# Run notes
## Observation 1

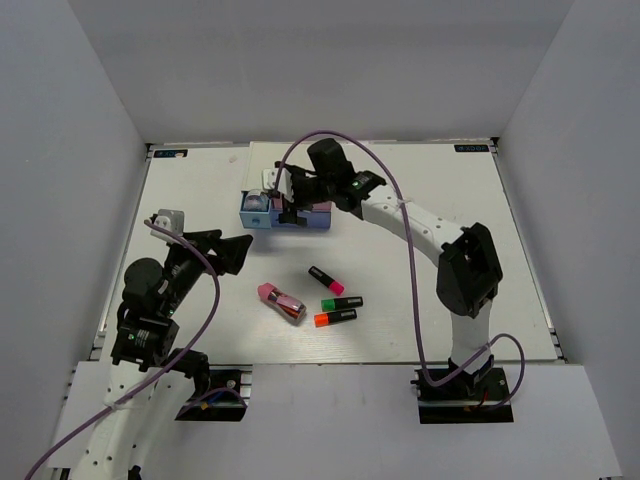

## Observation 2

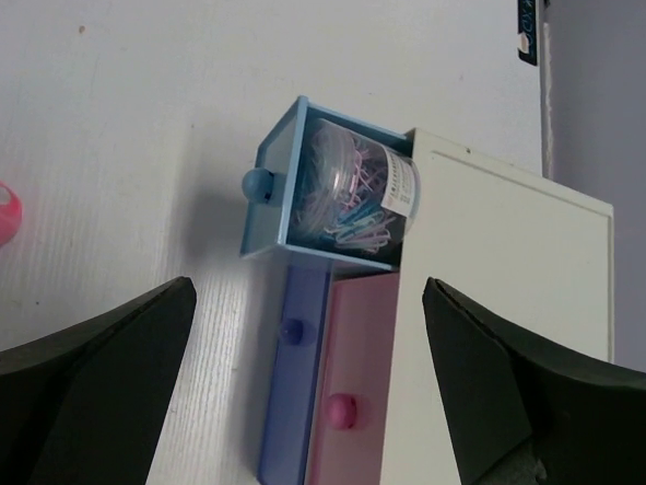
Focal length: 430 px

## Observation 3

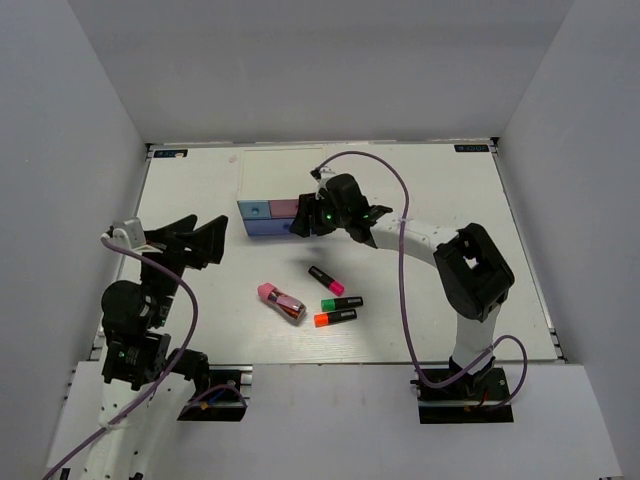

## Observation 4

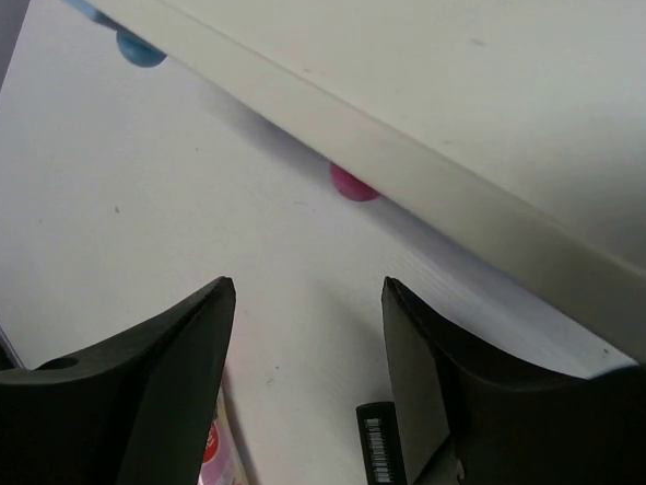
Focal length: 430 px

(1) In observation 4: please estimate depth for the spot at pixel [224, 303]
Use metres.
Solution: 0.136 meters
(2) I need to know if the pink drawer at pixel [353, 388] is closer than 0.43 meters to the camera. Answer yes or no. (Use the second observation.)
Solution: Yes
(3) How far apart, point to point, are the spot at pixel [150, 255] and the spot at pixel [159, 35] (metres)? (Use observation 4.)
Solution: 0.265 meters
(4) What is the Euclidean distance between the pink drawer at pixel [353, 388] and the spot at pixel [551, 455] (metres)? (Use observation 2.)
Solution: 0.174 meters
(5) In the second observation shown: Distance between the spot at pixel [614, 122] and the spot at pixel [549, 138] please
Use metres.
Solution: 0.076 meters
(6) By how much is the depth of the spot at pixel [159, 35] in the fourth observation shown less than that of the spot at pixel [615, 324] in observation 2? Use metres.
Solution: 0.347 meters
